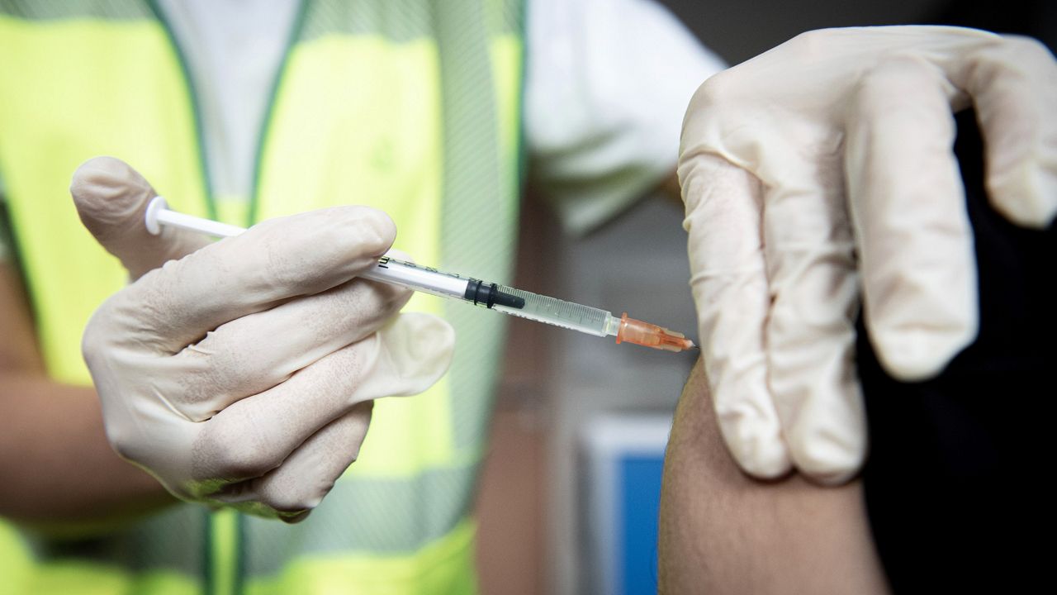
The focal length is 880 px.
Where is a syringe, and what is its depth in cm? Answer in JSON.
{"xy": [471, 289], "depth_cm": 24.9}
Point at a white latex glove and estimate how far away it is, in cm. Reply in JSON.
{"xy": [248, 349], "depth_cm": 24.1}
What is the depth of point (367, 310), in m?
0.250
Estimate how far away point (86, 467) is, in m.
0.310
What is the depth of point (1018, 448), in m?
0.181
